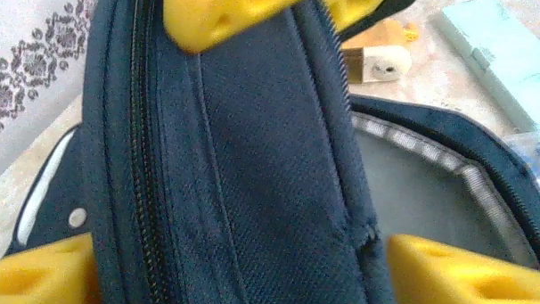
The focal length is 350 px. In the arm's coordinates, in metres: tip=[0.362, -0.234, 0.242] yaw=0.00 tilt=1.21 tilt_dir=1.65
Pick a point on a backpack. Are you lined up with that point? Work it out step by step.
Backpack: at (264, 201)
Where the gripper would land if it went straight down: (251, 251)
Gap right in the picture ~ 0.007 m
Gap up in the picture ~ 0.003 m
Picture right, in the arm's axes = (cos(yaw), sin(yaw)) = (cos(0.00), sin(0.00)) = (1.000, 0.000)
Picture up, in the arm's axes = (-sin(yaw), cos(yaw)) = (0.000, 1.000)
Move = gap right * picture right + gap up * picture up = 0.007 * (1.000, 0.000) + 0.003 * (0.000, 1.000) = (0.007, 0.003) m
New position = tip + move = (0.362, -0.234) + (0.007, 0.003) = (0.369, -0.231) m
Length of the move = sqrt(0.007**2 + 0.003**2) = 0.008 m
Lined up (within 0.02 m)? 0.008 < 0.02, so yes
